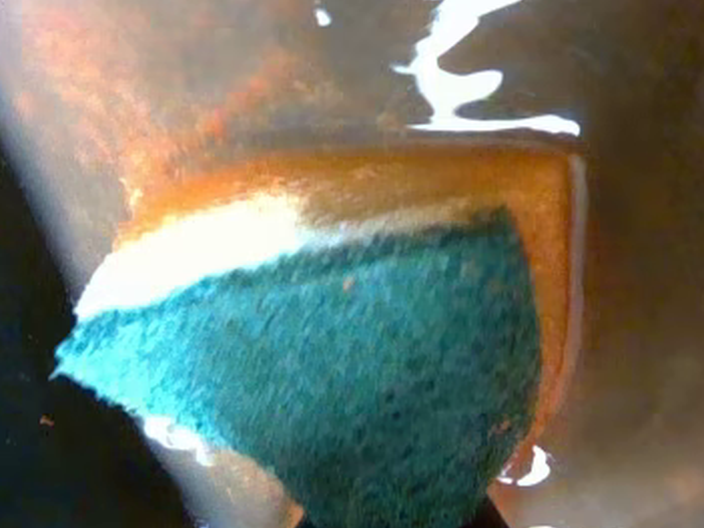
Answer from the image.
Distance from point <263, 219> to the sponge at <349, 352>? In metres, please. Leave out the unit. 0.020
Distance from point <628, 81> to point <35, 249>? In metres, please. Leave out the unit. 0.083
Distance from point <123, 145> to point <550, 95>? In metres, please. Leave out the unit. 0.055
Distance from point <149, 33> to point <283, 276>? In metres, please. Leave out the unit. 0.033
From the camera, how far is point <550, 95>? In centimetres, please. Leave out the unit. 6.8
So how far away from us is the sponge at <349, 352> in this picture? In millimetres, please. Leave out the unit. 72
